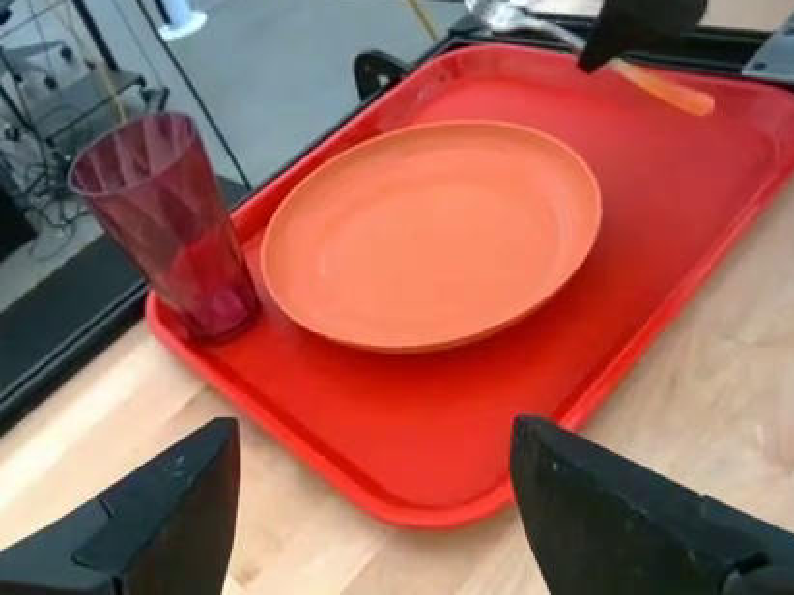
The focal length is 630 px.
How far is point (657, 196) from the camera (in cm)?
46.3
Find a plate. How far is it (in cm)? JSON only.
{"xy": [431, 234], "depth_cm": 49.9}
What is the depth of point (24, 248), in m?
2.56
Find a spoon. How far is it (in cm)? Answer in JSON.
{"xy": [663, 89], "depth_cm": 51.1}
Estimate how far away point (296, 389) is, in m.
0.44
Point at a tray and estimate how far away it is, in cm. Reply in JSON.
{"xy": [393, 424], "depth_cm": 40.0}
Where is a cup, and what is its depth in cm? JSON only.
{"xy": [174, 211], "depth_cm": 39.7}
